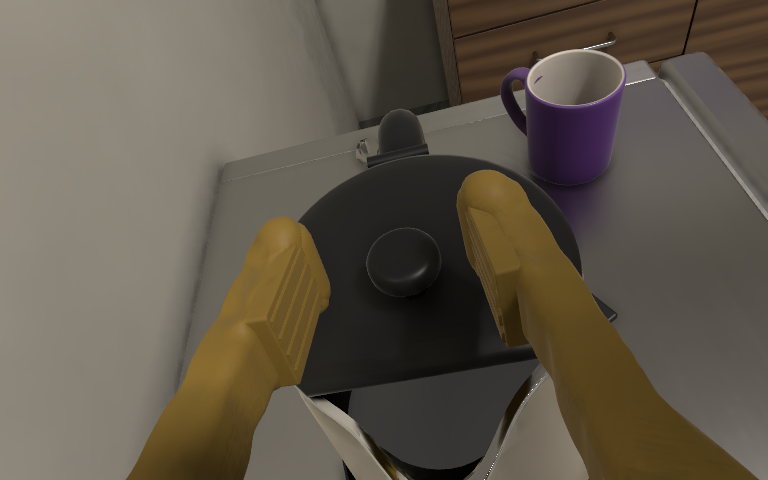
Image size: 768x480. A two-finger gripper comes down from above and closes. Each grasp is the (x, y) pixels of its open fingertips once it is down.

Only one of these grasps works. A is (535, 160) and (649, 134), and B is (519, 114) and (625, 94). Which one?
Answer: B

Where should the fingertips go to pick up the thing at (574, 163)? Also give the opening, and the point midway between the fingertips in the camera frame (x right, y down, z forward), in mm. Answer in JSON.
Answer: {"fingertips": [[519, 107], [629, 104]], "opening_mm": 90, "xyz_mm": [166, -118, 427]}

